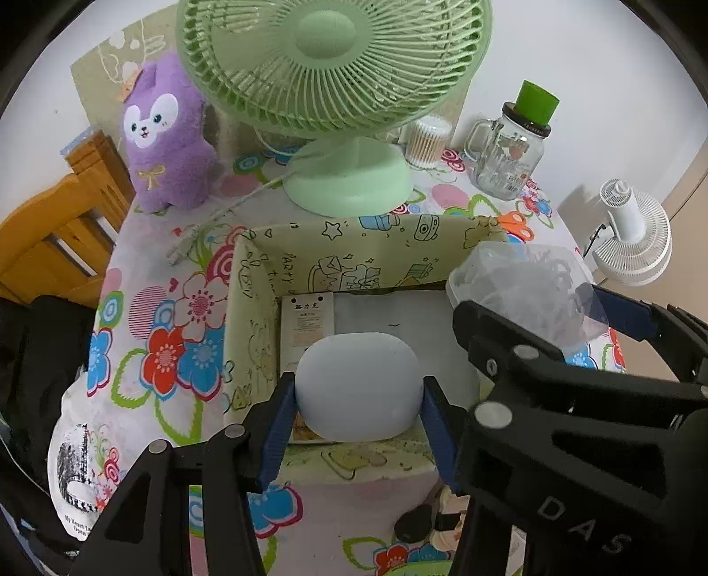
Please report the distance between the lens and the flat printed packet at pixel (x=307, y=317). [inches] approx. 8.5 inches
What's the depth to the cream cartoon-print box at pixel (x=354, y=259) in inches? approx. 7.7 inches
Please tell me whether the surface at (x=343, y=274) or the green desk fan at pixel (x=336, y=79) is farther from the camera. the surface at (x=343, y=274)
